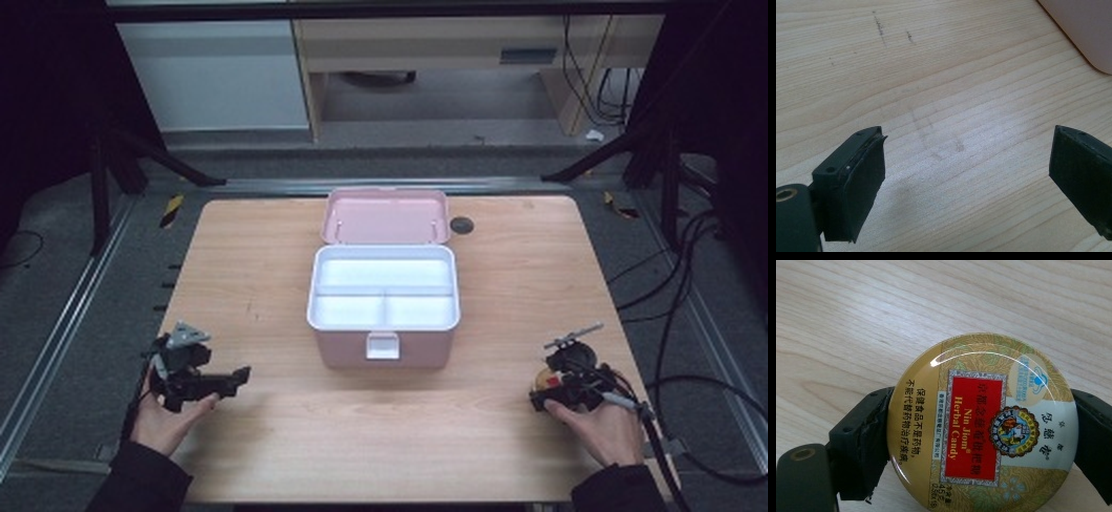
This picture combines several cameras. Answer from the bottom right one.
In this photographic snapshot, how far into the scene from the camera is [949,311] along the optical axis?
0.117m

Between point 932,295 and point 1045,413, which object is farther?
point 932,295

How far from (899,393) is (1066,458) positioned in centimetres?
5.6

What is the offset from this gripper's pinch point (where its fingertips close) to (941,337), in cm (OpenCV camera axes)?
(-1.7, -3.3, 0.4)

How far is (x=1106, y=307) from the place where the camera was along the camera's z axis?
116 mm

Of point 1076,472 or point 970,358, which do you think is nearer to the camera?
point 970,358

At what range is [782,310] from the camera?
0.386 ft

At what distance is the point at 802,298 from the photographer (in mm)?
118

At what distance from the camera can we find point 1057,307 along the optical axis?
0.116 meters

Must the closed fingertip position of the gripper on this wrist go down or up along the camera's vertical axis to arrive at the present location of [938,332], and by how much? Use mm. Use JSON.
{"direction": "up", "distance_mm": 35}

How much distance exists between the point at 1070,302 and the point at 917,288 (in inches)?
3.17

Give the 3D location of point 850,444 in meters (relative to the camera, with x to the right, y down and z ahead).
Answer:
(-0.025, 0.016, 0.062)

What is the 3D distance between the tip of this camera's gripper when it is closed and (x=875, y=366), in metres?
0.053

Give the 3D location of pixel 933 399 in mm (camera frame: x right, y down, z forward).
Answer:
(-3, 4, 71)

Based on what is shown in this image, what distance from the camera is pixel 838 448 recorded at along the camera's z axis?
0.063m

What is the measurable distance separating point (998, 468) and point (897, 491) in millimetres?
64

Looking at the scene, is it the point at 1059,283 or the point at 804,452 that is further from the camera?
the point at 1059,283

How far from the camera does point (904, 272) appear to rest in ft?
0.387

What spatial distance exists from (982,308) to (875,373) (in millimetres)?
64

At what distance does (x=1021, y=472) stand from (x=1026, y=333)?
0.074m

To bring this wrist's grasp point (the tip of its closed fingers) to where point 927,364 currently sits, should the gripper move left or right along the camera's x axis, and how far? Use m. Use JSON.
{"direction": "left", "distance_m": 0.020}

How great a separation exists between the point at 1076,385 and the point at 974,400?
73mm

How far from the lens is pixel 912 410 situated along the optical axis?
0.236 ft

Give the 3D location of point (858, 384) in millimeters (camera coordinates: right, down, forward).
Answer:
(-42, -1, 115)

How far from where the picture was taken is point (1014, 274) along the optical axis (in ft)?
0.385
